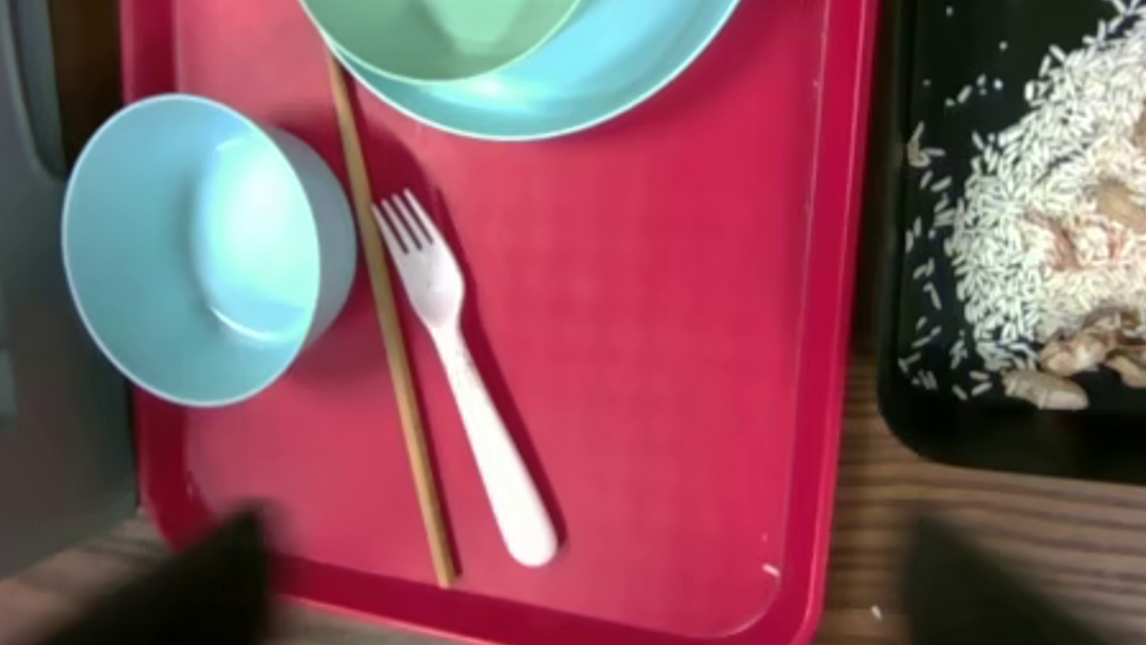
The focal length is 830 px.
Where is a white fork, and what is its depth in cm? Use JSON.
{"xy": [423, 259], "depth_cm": 33.2}
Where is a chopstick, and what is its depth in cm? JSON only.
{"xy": [367, 218], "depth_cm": 33.7}
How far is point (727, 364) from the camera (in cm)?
30.9
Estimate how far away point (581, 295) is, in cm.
32.2
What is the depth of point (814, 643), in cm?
31.5
